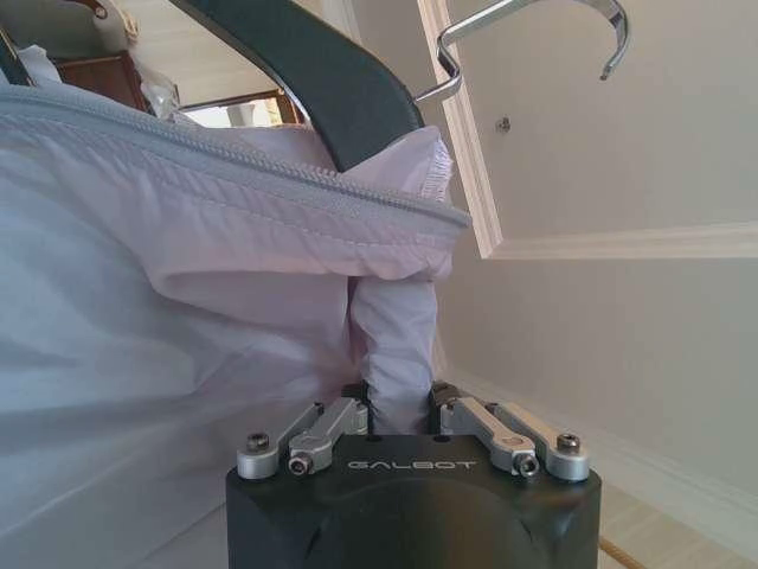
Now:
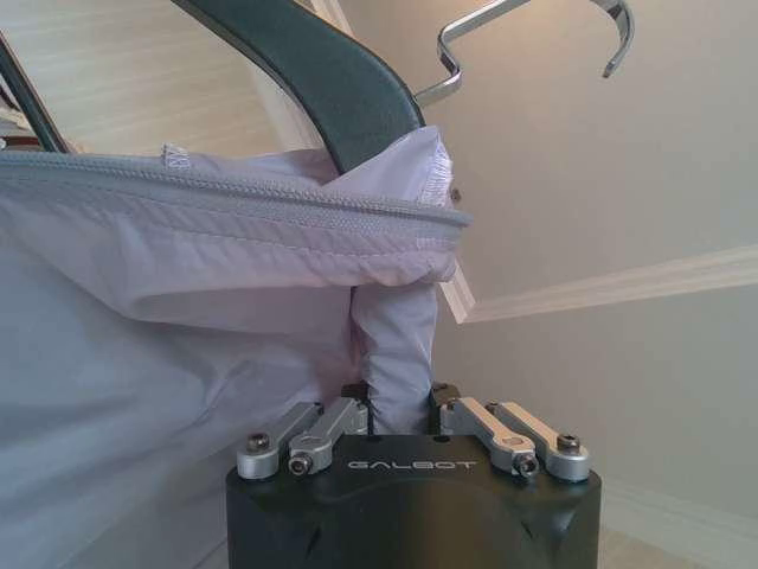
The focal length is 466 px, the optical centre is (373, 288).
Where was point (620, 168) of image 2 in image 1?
[688, 116]
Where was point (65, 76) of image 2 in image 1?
out of view
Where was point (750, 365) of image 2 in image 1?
out of view
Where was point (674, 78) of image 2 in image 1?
out of view
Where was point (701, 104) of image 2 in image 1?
out of view
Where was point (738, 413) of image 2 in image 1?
[746, 384]
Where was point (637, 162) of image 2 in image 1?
[710, 111]
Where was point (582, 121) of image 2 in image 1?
[659, 57]
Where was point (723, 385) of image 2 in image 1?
[738, 355]
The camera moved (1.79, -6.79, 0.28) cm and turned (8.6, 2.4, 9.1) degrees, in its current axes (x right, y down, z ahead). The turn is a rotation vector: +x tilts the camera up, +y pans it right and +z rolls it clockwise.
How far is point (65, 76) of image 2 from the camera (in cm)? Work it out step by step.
Same point in image 1: out of view, so can't triangulate
Estimated depth ~ 324.1 cm
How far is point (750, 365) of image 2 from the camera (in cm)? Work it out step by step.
Same point in image 1: out of view, so can't triangulate
Estimated depth ~ 155.8 cm
